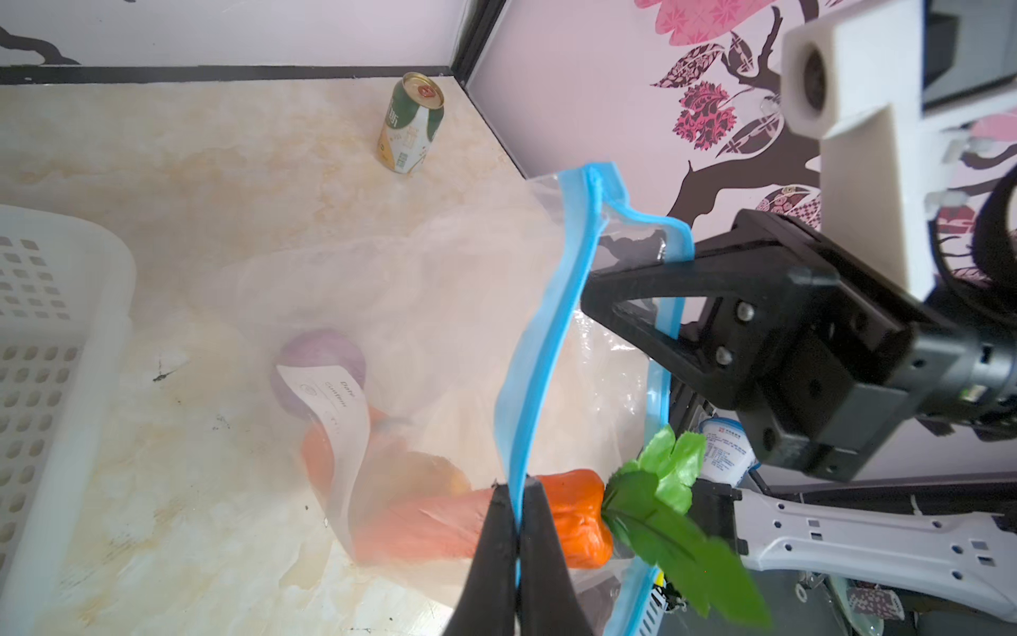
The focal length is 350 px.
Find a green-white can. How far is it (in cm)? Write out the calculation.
Pixel: (415, 113)
Endpoints: (385, 116), (436, 131)
Span in pixels = sqrt((436 - 385)^2 + (131 - 116)^2) = 53 px
Real span ≈ 6.5 cm
Depth = focal length * real span / span in pixels = 350 * 6.5 / 53 = 42.9 cm
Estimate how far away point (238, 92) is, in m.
0.438
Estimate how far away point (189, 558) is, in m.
0.266
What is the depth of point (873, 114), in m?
0.107
